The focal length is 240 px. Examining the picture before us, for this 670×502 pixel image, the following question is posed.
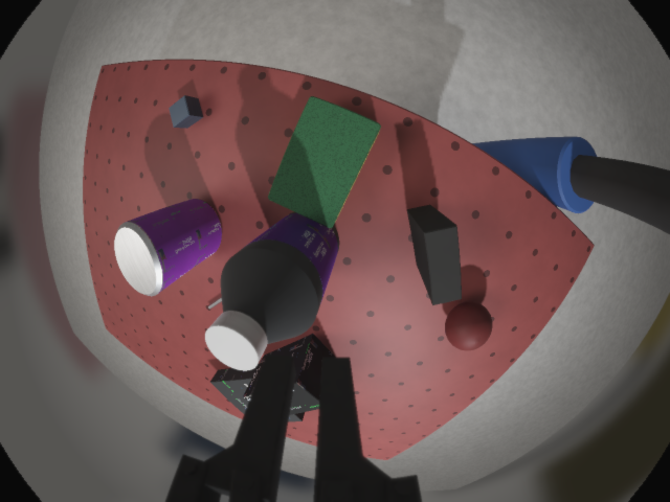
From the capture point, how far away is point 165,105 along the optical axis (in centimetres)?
21.1

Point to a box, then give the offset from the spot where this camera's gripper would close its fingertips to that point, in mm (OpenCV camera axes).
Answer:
(437, 253), offset (80, -40, 76)

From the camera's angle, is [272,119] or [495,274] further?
[495,274]

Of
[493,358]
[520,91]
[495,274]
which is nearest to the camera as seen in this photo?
[495,274]

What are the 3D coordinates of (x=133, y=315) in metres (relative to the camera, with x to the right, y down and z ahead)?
(-0.422, 0.135, 0.366)

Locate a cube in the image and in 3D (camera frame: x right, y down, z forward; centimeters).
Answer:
(185,112), at (-15.7, -14.6, 18.9)

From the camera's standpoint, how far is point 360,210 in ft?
0.764

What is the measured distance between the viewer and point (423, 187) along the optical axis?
8.49 inches

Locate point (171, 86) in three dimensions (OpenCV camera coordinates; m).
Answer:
(-0.206, -0.207, 0.201)

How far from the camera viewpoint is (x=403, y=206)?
225 mm

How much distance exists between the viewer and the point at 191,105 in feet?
0.631

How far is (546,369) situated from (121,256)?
2.638 meters

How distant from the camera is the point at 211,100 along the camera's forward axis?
0.206 m

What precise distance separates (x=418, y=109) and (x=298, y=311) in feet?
3.630

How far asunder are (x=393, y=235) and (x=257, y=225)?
0.146m

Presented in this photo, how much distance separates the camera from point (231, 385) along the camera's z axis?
327 millimetres

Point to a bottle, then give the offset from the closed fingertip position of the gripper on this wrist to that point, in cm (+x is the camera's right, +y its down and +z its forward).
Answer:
(272, 290), offset (-2.4, -2.1, 4.4)

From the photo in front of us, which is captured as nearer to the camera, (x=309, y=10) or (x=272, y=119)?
(x=272, y=119)

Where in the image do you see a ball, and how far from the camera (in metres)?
(468, 325), 0.210 metres

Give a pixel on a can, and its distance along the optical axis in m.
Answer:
(166, 244), 0.172 m

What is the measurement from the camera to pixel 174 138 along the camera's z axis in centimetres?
22.6

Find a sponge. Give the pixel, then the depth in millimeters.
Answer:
(322, 160), 184 millimeters

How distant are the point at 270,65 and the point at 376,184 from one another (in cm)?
115.0
